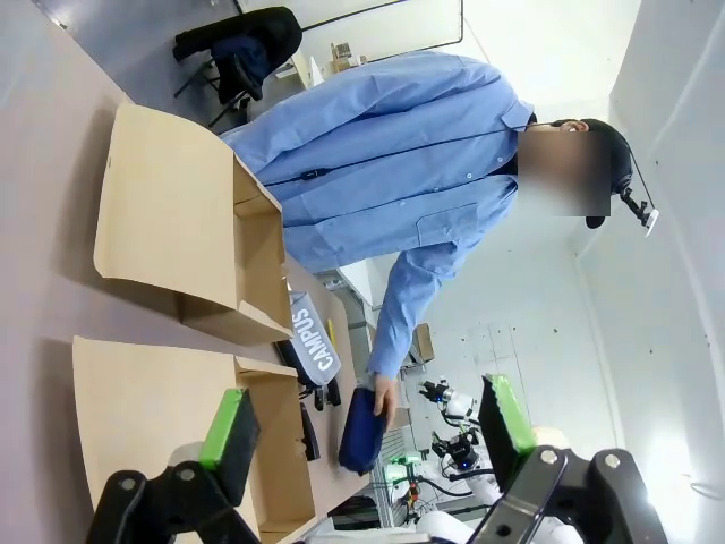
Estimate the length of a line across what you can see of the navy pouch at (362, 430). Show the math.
Actual span ≈ 9.9 cm
Opposite edges: (344, 426), (383, 435)
Span in pixels = √((383 − 344)² + (435 − 426)²) = 40 px
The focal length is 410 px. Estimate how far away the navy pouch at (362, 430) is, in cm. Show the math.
Distance = focal length × actual span ÷ span in pixels = 410 × 9.9 ÷ 40 = 101.5 cm
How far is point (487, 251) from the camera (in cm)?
421.6
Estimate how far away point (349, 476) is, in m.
0.98
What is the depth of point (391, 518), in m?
1.89
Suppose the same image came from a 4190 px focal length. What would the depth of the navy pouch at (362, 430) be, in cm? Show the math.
Distance = focal length × actual span ÷ span in pixels = 4190 × 9.9 ÷ 40 = 1037.0 cm
